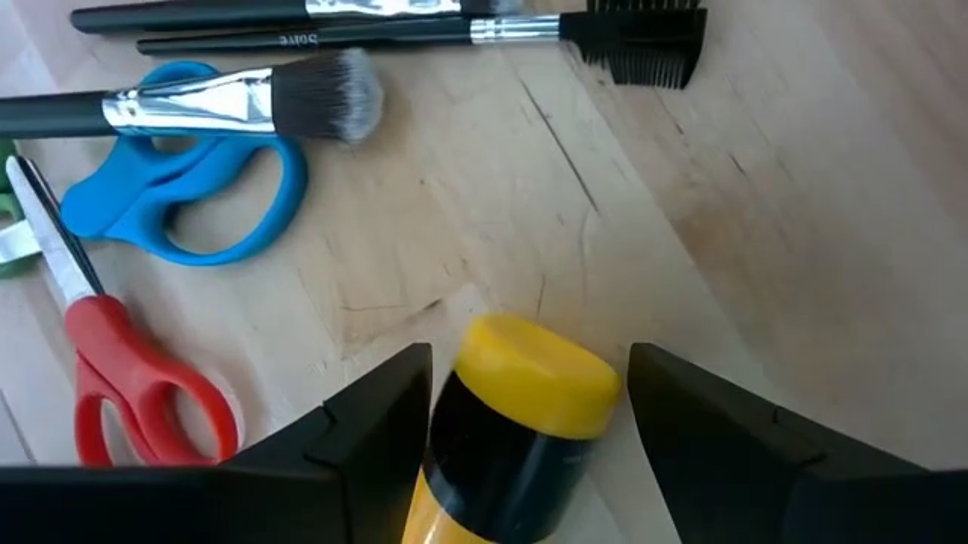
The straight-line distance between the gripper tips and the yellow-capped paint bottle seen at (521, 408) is 0.019 meters.
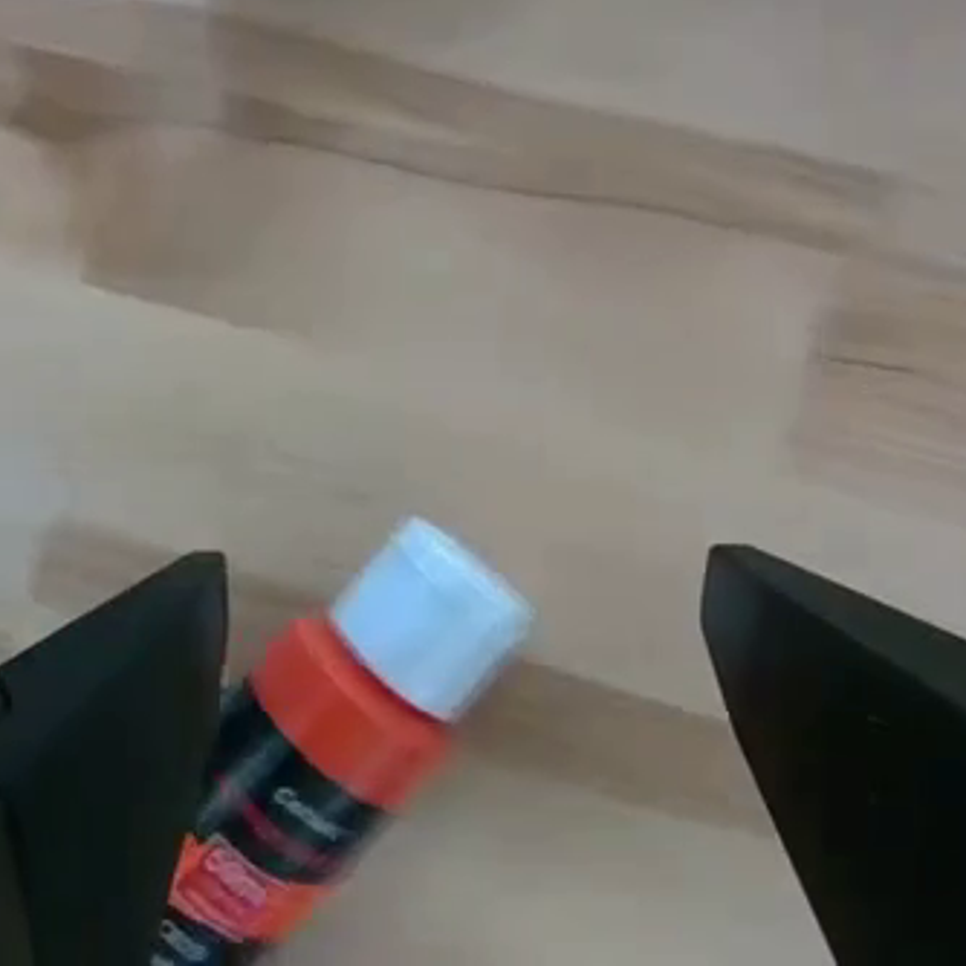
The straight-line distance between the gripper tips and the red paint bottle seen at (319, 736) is 0.052 meters.
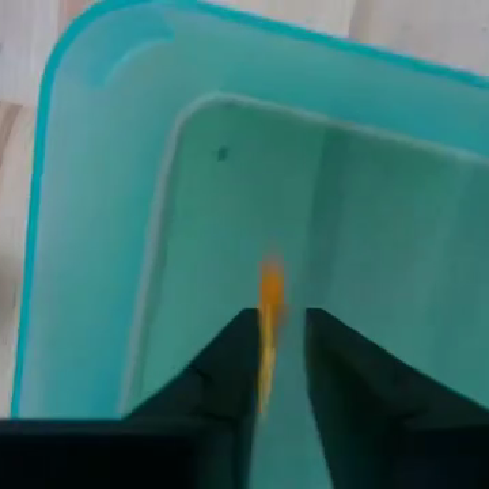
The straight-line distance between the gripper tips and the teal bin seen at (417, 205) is 0.064 meters.
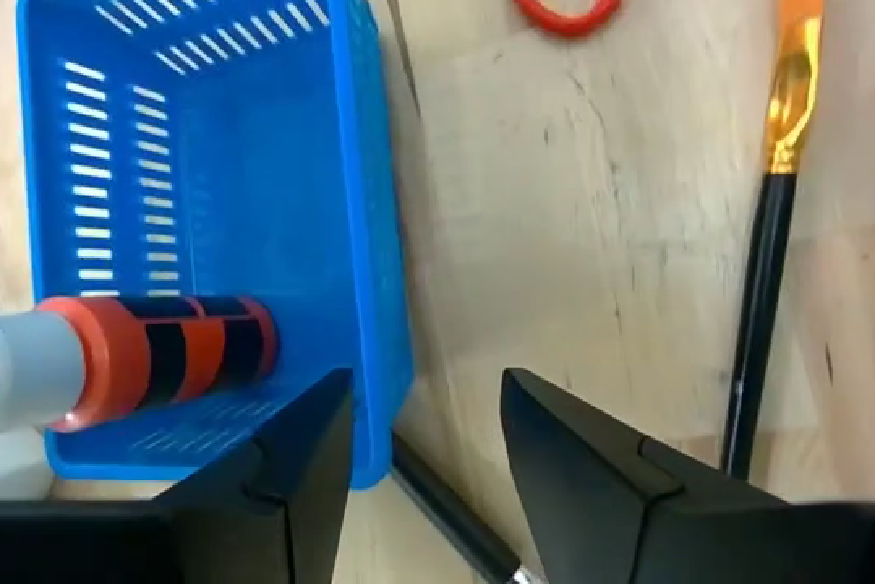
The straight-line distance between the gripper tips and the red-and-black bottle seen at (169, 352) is 0.075 meters.
